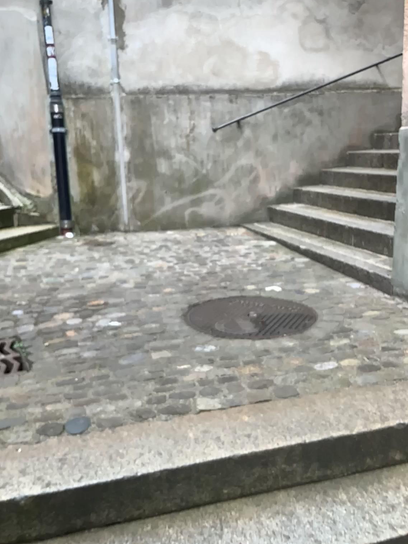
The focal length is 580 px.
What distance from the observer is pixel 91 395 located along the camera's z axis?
2.23 meters

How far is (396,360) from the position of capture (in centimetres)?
248

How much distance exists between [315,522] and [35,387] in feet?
3.92

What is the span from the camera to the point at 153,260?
174 inches

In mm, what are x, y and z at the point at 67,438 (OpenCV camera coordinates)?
(-445, 543, 1923)

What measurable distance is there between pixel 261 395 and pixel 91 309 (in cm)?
145

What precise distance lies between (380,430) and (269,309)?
1350mm

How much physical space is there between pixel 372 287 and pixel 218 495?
81.9 inches

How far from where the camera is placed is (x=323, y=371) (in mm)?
2402

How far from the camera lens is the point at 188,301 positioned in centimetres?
344

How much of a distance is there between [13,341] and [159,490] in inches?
56.3

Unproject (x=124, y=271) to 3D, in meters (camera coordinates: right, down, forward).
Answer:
(-0.57, 0.00, 4.13)

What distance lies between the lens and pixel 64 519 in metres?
1.68

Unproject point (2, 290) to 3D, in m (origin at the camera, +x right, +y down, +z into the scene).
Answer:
(-1.28, 0.12, 3.74)

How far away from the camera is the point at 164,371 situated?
245 cm

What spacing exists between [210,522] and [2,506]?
588mm

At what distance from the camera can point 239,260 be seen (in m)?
4.33

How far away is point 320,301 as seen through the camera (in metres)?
3.34
